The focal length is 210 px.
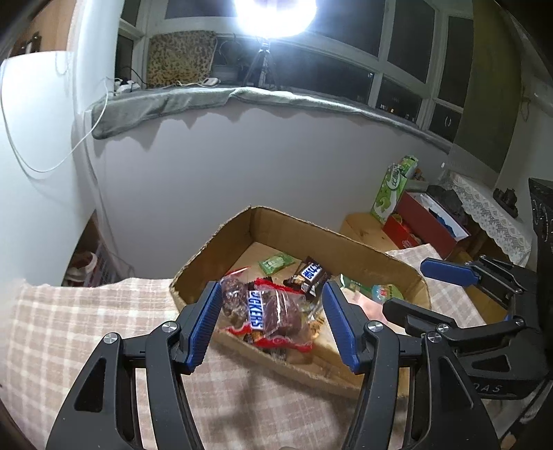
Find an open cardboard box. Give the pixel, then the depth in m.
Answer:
(294, 235), 0.286 m

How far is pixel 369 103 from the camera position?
1.30 m

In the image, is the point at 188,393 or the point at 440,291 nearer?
the point at 188,393

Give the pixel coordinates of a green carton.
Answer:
(394, 190)

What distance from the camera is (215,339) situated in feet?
0.63

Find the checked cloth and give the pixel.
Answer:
(86, 329)

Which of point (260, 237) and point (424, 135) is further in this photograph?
point (424, 135)

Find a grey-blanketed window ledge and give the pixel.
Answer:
(173, 104)

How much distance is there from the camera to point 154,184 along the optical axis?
1.816ft

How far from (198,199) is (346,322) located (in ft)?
2.04

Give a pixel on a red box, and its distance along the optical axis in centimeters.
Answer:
(425, 222), 64.1 centimeters

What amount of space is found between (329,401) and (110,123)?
2.321 ft

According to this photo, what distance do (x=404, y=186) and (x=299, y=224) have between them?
0.68 meters

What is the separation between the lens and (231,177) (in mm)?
619

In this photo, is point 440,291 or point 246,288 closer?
point 246,288

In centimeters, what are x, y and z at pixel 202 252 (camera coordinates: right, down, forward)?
(-7.3, 2.3, 21.3)

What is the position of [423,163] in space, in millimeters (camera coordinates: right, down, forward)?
(738, -326, 810)

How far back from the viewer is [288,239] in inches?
11.50

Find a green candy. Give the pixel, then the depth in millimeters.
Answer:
[277,263], 281 millimeters

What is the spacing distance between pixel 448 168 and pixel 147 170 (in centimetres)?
137.3

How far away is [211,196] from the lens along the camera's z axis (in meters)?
0.64

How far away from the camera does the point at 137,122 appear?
1.372 ft

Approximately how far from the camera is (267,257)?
0.29m
